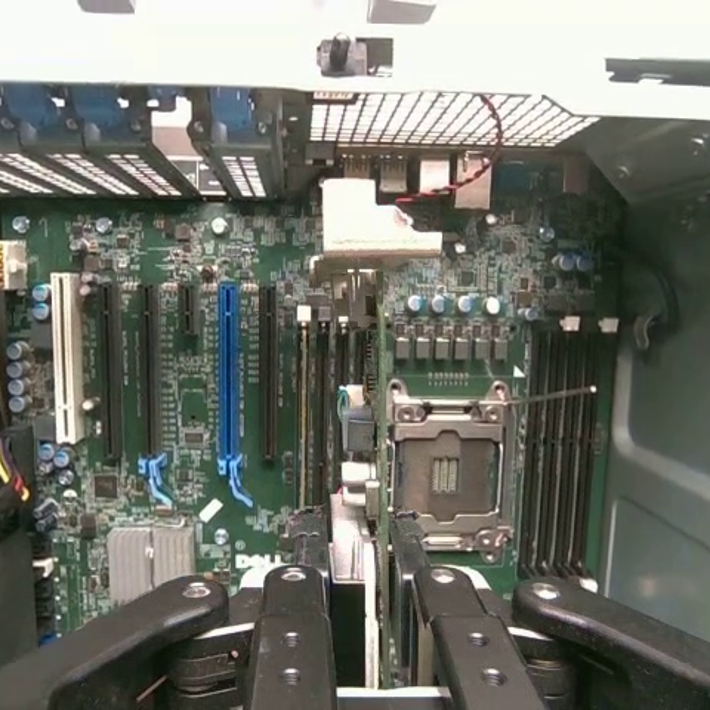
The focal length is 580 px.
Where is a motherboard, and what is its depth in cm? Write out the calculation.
Location: (203, 395)
Endpoints: (15, 418), (610, 373)
Size in the image = √((610 - 15)² + (418 - 373)²) = 597 px
Real size ≈ 31.7 cm
Depth = focal length · real size / size in the image = 580 · 31.7 / 597 = 30.8 cm
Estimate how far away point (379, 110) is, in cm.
21.3
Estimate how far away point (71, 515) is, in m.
0.309
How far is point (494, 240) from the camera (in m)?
0.304
